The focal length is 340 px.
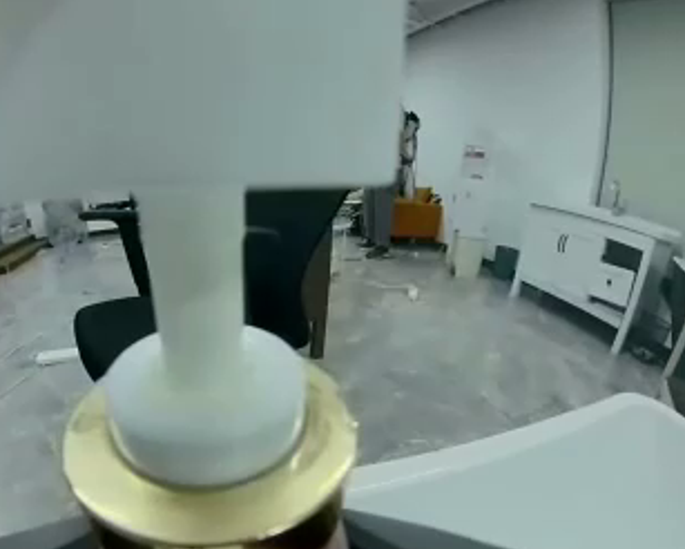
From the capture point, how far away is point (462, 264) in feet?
10.16

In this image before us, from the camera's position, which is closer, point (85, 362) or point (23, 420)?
point (85, 362)

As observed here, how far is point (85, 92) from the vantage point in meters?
0.03

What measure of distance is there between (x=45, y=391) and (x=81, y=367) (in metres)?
0.23

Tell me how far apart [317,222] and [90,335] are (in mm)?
627

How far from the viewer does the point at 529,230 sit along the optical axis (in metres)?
2.65

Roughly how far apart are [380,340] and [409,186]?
2.51 meters

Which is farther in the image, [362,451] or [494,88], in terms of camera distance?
[494,88]

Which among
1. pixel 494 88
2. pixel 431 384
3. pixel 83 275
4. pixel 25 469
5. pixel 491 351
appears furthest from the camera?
pixel 494 88

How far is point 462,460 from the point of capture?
1.038 ft

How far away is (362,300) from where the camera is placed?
2.34 m

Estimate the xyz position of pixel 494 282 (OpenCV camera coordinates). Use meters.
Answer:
(1.321, 0.037, 3.054)

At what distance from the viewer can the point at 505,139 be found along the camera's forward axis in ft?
10.48

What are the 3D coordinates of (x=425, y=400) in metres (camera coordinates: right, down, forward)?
(0.348, 0.486, 1.335)

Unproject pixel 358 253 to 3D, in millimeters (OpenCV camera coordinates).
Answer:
(155, -209, 3491)

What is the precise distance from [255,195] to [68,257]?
360.9cm

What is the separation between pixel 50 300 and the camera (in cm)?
191.4

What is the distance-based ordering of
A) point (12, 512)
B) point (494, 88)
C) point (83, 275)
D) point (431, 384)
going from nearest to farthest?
point (12, 512), point (431, 384), point (83, 275), point (494, 88)

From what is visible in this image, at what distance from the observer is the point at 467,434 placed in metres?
1.17

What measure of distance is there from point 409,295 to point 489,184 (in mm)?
1588

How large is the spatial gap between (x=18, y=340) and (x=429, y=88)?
4.61m

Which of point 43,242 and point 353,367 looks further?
point 43,242

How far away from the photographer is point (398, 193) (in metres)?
3.83
